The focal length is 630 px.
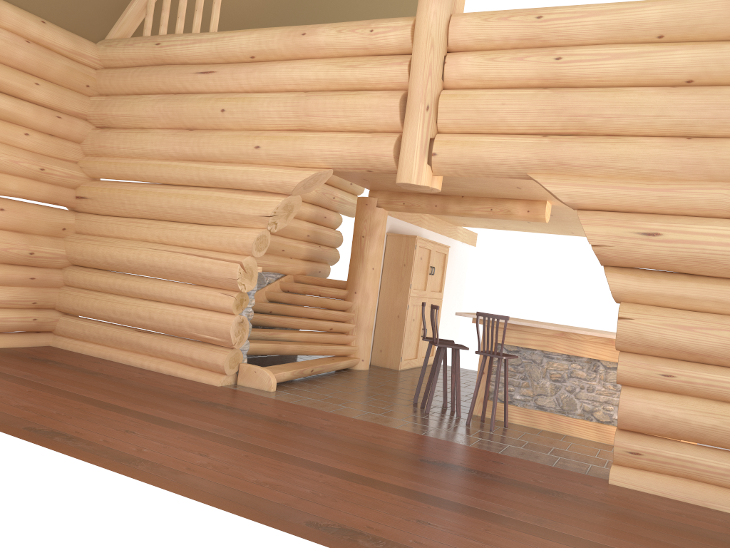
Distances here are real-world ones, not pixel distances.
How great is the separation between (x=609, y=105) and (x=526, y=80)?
0.90 meters

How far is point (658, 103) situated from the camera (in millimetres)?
5751

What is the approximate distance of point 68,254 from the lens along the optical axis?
898 cm

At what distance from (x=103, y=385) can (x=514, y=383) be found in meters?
4.82

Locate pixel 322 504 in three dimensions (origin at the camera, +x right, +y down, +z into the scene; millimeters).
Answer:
(-284, 1540, 4236)

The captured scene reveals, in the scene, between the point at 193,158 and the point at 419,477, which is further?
the point at 193,158

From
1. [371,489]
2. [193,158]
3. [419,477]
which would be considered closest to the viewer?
[371,489]

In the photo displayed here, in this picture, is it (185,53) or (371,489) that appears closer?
(371,489)

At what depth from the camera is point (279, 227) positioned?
7967 millimetres

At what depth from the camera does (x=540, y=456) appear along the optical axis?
6.31 m

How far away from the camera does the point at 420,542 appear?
3809 mm

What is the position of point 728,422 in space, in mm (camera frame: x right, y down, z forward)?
(3059, 1252, 5324)

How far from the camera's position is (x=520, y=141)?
632 cm

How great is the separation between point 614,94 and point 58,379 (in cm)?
647

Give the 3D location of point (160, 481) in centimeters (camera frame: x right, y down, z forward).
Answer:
(-138, 140, 425)

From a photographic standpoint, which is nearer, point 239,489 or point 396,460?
point 239,489

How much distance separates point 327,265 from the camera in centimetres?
1212

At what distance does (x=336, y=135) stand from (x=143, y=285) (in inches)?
131

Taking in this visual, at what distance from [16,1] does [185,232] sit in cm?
358

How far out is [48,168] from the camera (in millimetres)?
8631

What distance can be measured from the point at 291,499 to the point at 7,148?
21.2ft

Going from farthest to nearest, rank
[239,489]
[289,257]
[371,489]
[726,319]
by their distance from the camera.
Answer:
[289,257] > [726,319] > [371,489] > [239,489]

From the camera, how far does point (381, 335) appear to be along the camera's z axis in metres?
11.4
